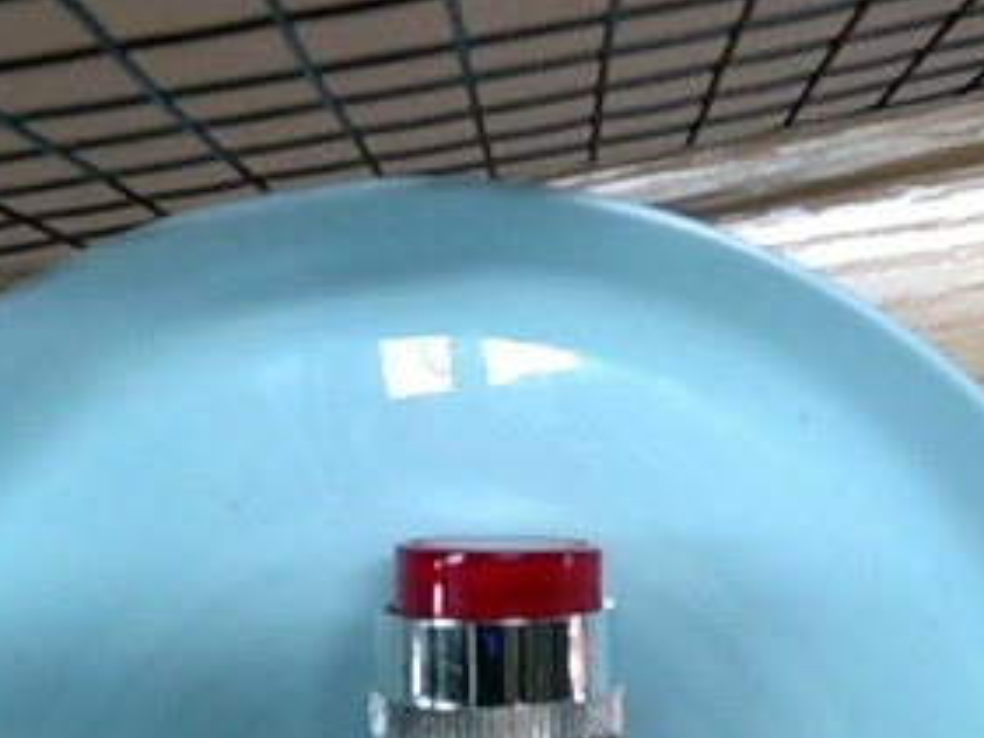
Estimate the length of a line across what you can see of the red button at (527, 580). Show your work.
True size ≈ 2.3 cm
Edges: (397, 580), (600, 580)
Size in the image = 600 - 397 = 203 px
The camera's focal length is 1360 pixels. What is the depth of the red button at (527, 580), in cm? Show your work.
Depth = focal length × true size / size in the image = 1360 × 2.3 / 203 = 15.4 cm
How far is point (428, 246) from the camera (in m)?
0.164
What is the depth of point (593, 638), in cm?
15.2
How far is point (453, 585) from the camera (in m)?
0.148
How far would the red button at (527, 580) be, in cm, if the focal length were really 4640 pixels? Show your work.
Depth = focal length × true size / size in the image = 4640 × 2.3 / 203 = 52.6 cm
